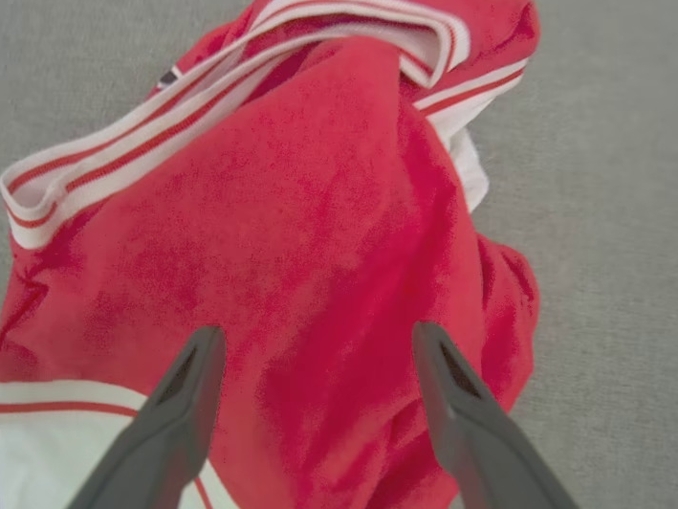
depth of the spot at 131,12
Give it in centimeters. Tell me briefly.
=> 25.8 cm, roughly.
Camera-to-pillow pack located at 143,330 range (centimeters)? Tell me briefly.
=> I don't see any pillow pack in this image.
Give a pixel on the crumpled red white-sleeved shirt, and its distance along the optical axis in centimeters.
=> 291,194, 14.8 cm
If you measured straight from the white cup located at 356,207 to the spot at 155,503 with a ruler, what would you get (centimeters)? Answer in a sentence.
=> I don't see the white cup anywhere in the frame.
